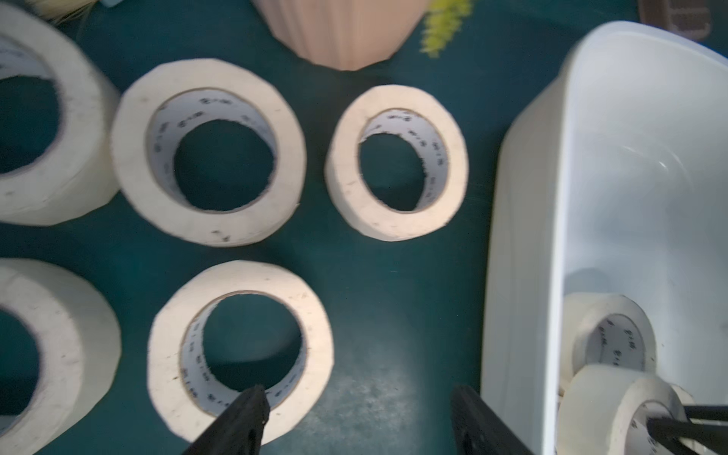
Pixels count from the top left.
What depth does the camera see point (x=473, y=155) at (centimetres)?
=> 25.5
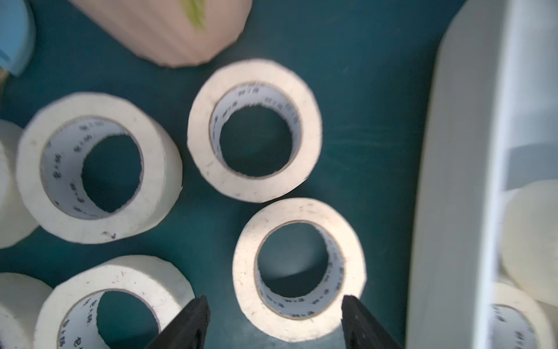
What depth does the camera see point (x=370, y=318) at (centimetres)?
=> 7.3
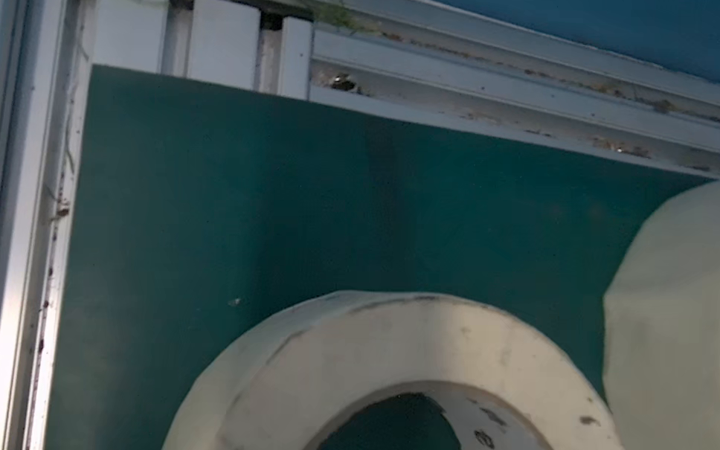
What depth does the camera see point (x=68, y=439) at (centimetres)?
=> 10.8
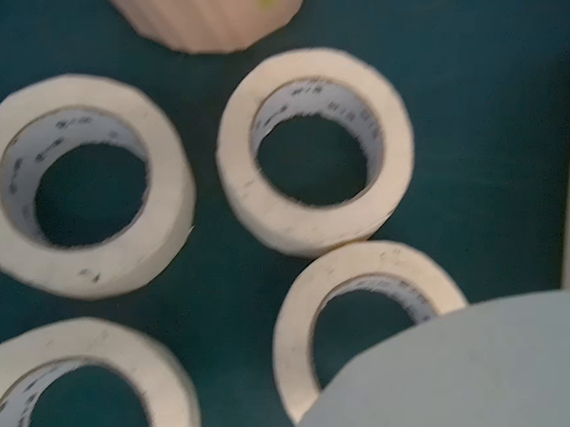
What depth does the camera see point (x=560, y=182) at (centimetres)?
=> 29.2
